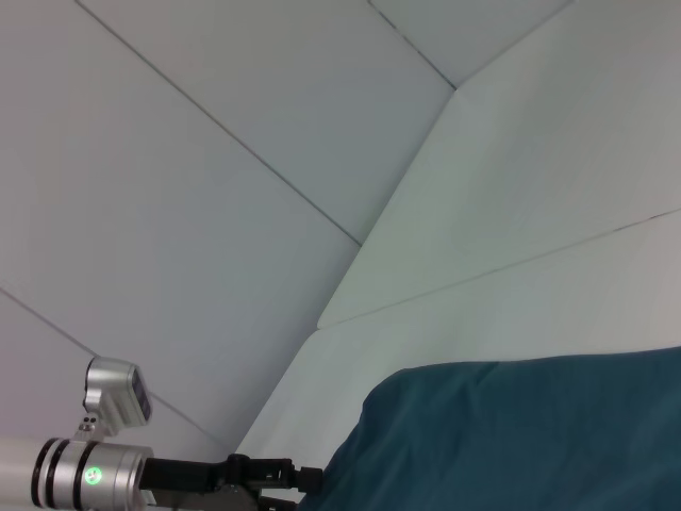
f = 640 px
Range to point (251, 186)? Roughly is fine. In this image, the depth of point (251, 186) is roughly 104 cm.
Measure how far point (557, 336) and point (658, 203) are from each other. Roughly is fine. Straight-line distance, point (557, 336) to point (658, 203): 13 cm.
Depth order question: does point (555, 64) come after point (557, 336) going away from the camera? Yes.
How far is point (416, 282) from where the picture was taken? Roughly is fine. Relative to the camera, point (416, 282) sits at a depth of 78 cm.
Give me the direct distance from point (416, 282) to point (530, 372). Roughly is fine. The direct distance between point (416, 282) and point (530, 372) works out to 32 cm.
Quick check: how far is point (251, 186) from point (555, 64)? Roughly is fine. Between point (251, 186) and point (555, 64), the distance is 49 cm.
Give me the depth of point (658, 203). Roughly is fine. Point (658, 203) has a depth from the camera of 49 cm.
